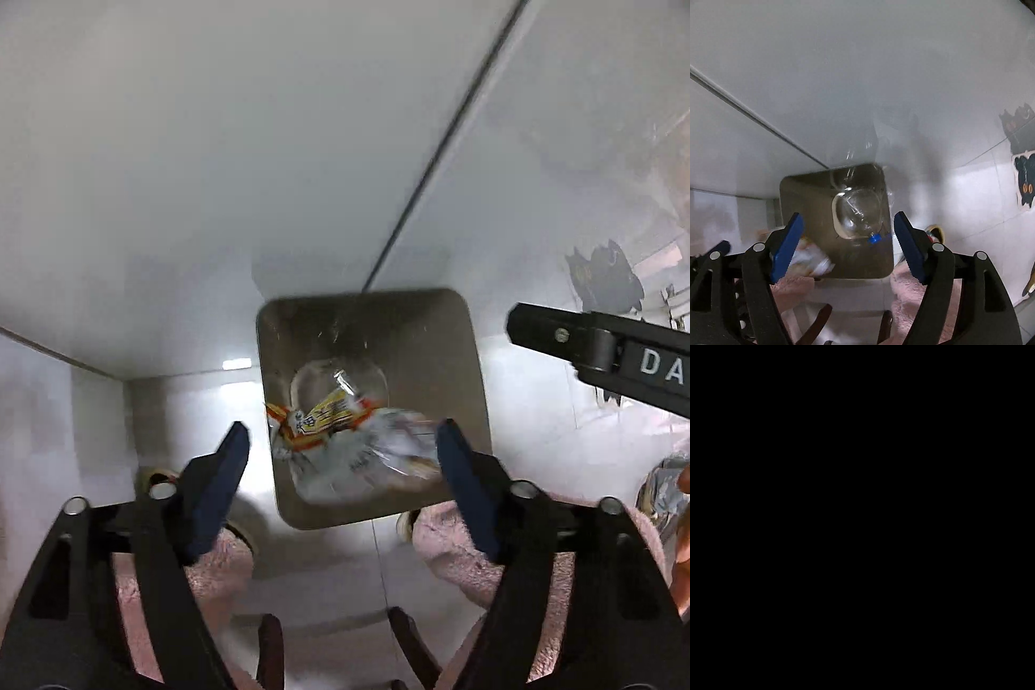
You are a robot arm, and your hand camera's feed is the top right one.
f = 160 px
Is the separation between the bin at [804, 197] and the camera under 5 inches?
Nope.

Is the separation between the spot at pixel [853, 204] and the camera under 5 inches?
Nope.

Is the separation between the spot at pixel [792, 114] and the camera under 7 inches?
Yep.

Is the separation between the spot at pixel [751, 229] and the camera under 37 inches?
Yep.

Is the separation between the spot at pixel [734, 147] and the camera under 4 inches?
Nope.

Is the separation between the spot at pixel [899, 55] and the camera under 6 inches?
Yep.

